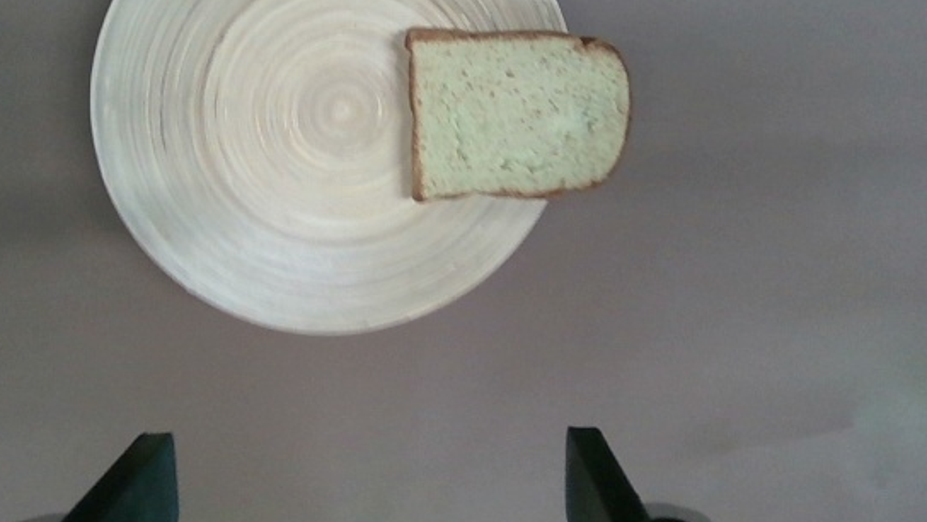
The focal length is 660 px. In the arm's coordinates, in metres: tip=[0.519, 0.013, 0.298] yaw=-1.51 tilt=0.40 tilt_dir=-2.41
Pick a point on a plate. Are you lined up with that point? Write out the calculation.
Plate: at (253, 108)
Where the gripper would land: (281, 117)
Offset right in the image ≈ -0.018 m
Offset up in the image ≈ 0.007 m
Image right, in the arm's axes = (cos(yaw), sin(yaw)) = (cos(-1.51), sin(-1.51)) = (0.061, -0.998)
Image up, in the arm's axes = (-sin(yaw), cos(yaw)) = (0.998, 0.061)
Move = offset right × image right + offset up × image up = -0.018 × (0.061, -0.998) + 0.007 × (0.998, 0.061) = (0.006, 0.018) m
Goal = tip + move = (0.519, 0.013) + (0.006, 0.018) = (0.525, 0.031) m
Distance to move = √(0.006² + 0.018²) = 0.019 m
Lined up (within 0.02 m)? 0.019 < 0.02, so yes
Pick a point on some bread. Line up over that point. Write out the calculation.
Bread: at (522, 113)
Where the gripper would land: (281, 117)
Offset right in the image ≈ 0.151 m
Offset up in the image ≈ 0.000 m
Image right, in the arm's axes = (cos(yaw), sin(yaw)) = (cos(-1.51), sin(-1.51)) = (0.061, -0.998)
Image up, in the arm's axes = (-sin(yaw), cos(yaw)) = (0.998, 0.061)
Move = offset right × image right + offset up × image up = 0.151 × (0.061, -0.998) + 0.000 × (0.998, 0.061) = (0.009, -0.151) m
Goal = tip + move = (0.519, 0.013) + (0.009, -0.151) = (0.528, -0.138) m
Distance to move = √(0.009² + (-0.151)²) = 0.151 m
Lined up before the move (within 0.02 m)? 0.151 ≥ 0.02, so no
